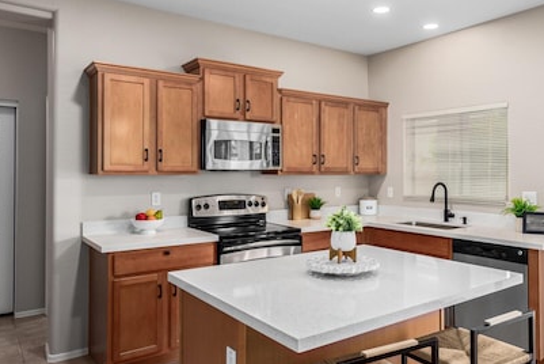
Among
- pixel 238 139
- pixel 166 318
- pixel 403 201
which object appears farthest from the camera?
pixel 403 201

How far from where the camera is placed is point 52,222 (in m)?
3.70

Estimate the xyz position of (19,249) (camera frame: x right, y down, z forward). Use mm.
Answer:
(-2421, 640, 4797)

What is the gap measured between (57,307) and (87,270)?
1.04 feet

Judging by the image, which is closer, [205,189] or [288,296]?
[288,296]

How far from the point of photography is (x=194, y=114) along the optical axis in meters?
3.91

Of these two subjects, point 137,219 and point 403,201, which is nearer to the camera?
point 137,219

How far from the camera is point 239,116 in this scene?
409 cm

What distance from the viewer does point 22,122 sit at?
4.76m

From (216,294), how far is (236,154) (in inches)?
91.3

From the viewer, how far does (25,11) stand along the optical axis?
3505 millimetres

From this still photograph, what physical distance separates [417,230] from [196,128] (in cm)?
209

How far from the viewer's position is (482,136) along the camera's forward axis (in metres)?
4.09

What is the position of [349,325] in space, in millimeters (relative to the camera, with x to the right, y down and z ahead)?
(255, 464, 1506)

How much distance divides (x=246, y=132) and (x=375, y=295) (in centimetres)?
256

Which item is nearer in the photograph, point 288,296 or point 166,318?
point 288,296

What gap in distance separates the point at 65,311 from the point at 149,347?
2.56 ft

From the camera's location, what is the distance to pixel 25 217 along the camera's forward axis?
4784 millimetres

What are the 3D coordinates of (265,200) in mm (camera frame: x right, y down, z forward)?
(-54, 174, 4527)

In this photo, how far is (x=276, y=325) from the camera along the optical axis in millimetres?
1513

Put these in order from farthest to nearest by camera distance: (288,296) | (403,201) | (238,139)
(403,201), (238,139), (288,296)

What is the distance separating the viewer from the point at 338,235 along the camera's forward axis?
7.32ft

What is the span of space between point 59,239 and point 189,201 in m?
1.03
